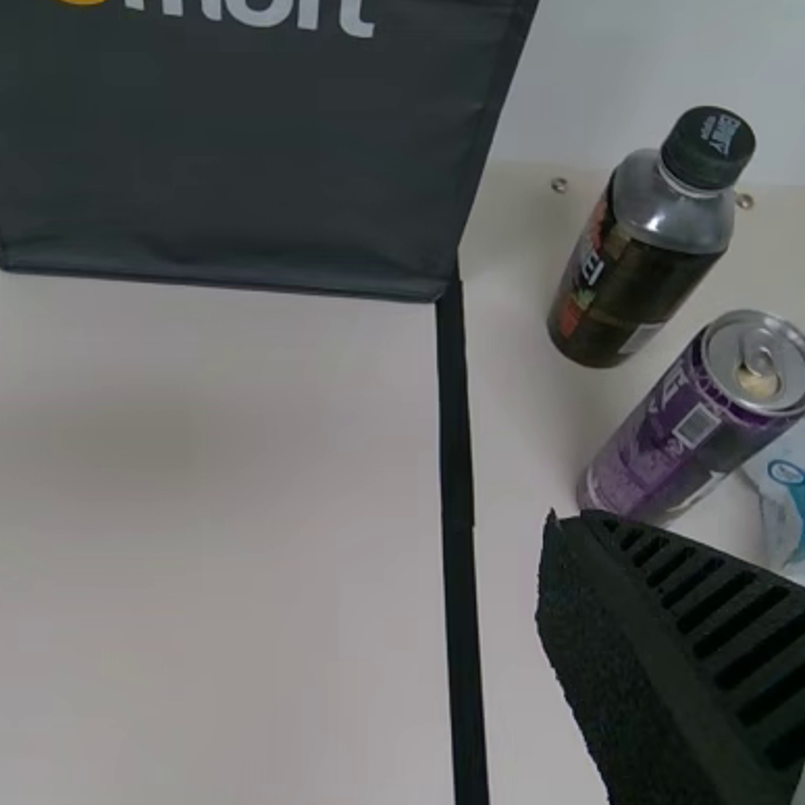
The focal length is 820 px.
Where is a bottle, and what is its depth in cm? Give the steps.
Pixel: (662, 219)
Edges: (587, 365), (724, 110)
Size in the image = sqrt((724 - 587)^2 + (365 - 110)^2) = 289 px
True size: about 16.3 cm
Depth = focal length * true size / size in the image = 820 * 16.3 / 289 = 46.2 cm
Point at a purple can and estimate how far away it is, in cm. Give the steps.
Pixel: (745, 379)
Edges: (657, 385), (737, 466)
Size in the image = sqrt((737 - 657)^2 + (466 - 385)^2) = 114 px
True size: about 5.2 cm
Depth = focal length * true size / size in the image = 820 * 5.2 / 114 = 37.4 cm
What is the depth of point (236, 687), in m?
0.427
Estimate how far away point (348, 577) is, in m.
0.457
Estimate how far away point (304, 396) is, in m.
0.504
